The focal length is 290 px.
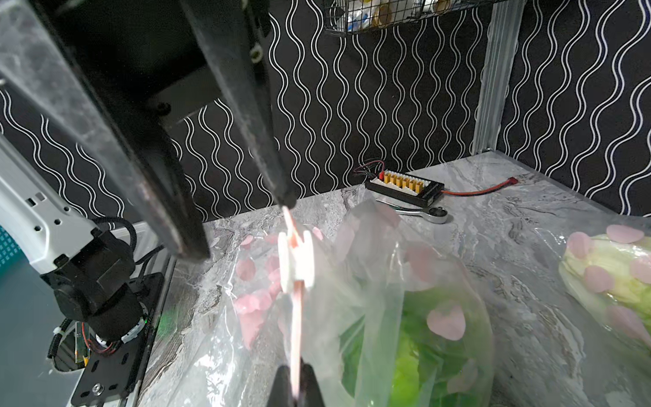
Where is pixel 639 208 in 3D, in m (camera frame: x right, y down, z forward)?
(0.471, 0.010, 0.491)

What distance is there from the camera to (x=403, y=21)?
1.519 ft

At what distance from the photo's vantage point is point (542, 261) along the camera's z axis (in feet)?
1.420

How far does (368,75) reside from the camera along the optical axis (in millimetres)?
625

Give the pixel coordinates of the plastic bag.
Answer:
[413, 251]

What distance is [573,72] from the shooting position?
0.548 meters

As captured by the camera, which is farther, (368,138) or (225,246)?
(368,138)

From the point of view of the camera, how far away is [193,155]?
606mm

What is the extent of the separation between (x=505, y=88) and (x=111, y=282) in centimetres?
80.2

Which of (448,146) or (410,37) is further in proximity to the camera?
(448,146)

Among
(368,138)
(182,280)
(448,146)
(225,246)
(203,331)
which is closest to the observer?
(203,331)

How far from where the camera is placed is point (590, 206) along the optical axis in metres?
0.513

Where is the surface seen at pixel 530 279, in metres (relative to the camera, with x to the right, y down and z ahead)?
(0.268, 0.095, 0.411)

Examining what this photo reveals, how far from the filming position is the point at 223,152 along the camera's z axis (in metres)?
0.619

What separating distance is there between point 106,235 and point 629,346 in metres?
0.605

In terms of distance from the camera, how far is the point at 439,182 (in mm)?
625

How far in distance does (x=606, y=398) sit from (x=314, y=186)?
0.555 m

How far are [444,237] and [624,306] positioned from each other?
0.211 meters
